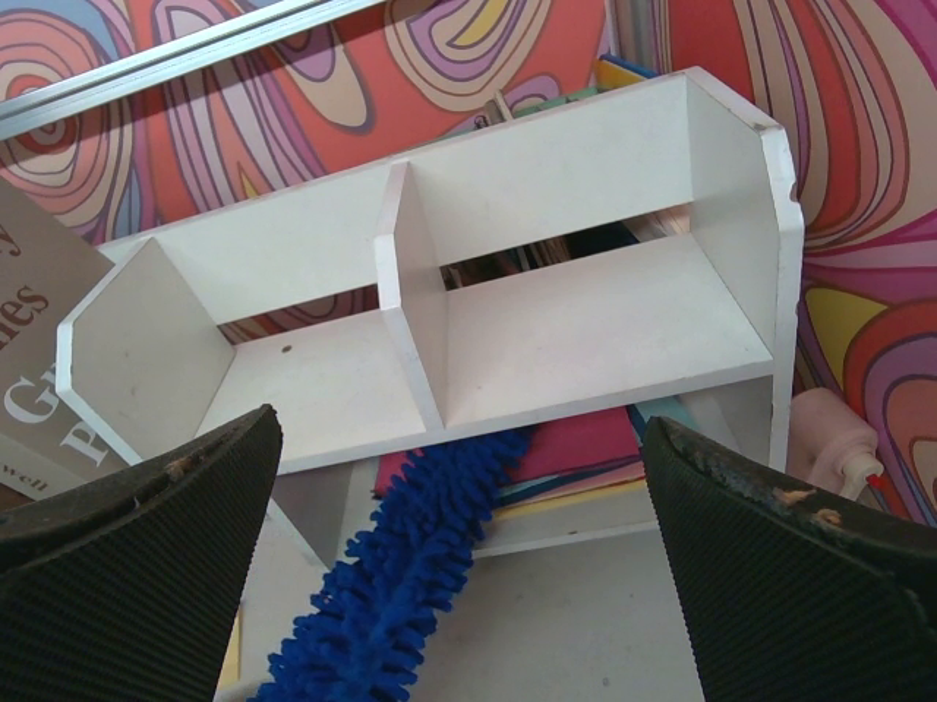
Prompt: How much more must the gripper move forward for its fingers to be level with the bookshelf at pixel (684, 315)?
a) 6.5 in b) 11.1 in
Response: a

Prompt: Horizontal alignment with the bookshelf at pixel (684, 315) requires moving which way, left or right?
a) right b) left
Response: a

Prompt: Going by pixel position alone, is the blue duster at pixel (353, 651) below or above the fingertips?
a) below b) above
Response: a

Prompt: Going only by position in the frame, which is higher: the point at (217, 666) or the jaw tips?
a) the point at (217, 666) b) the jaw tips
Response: b

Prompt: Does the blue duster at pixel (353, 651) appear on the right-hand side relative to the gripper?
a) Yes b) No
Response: b

